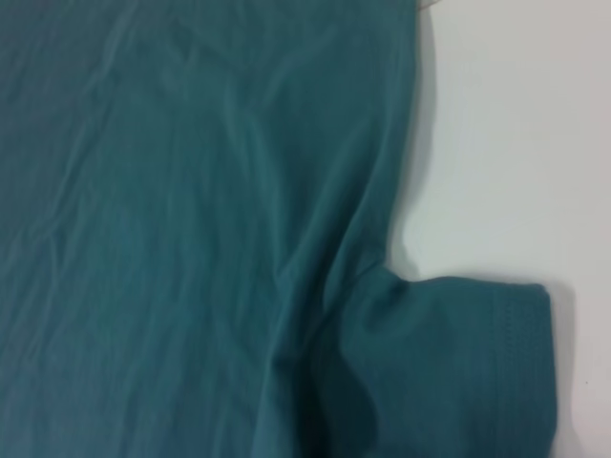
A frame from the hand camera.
**Question:** Of the point at (67, 186) and the point at (520, 219), which lies nearer to the camera? Answer in a sentence.
**Answer:** Measured from the camera, the closer of the point at (67, 186) and the point at (520, 219) is the point at (520, 219).

**Question:** What depth does the camera see the point at (31, 391) at? Tell me briefly.
**Answer:** The point at (31, 391) is at a depth of 33.0 centimeters.

**Question:** Which is farther from the spot the photo was taken from, the point at (305, 271) or the point at (65, 41)? Answer in a sentence.
**Answer:** In this photo, of the point at (305, 271) and the point at (65, 41), the more distant one is the point at (65, 41).

**Question:** For this image, determine the depth of the point at (104, 153). Answer in a sentence.
**Answer:** From the viewpoint of this photo, the point at (104, 153) is 39.5 centimeters away.

**Question:** Give me the direct distance from the point at (520, 219) to the point at (31, 391). Answer in a sentence.
**Answer:** The straight-line distance between the point at (520, 219) and the point at (31, 391) is 27.8 centimeters.

